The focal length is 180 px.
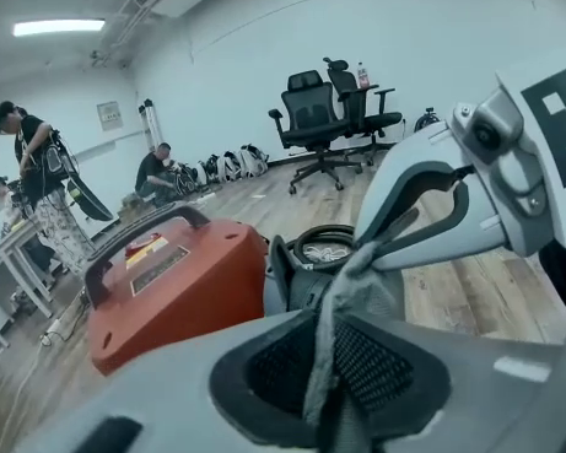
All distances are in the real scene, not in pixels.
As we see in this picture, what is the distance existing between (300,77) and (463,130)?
2233 millimetres

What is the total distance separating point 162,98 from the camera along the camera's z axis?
308.9cm

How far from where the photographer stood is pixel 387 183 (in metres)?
0.117

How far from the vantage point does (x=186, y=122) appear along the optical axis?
3.167m

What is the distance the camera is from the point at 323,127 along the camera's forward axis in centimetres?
127.3

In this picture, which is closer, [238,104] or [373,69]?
[373,69]

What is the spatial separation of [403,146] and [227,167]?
3.132 m

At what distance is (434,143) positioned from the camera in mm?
92

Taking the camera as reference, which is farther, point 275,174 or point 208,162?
point 208,162

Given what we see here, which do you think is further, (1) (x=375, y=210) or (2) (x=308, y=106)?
(2) (x=308, y=106)

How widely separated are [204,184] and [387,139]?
3.072m

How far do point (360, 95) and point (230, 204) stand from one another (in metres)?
1.688

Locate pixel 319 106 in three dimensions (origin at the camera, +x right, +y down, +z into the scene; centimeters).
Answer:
(34.1, -124.8, 168.4)

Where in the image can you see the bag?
(350,292)

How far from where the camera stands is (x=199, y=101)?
2.849 m

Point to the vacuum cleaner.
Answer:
(167, 292)

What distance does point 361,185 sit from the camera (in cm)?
133.9

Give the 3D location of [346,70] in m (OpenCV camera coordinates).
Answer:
(0.723, -1.983, 1.820)

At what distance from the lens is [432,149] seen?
0.304 ft
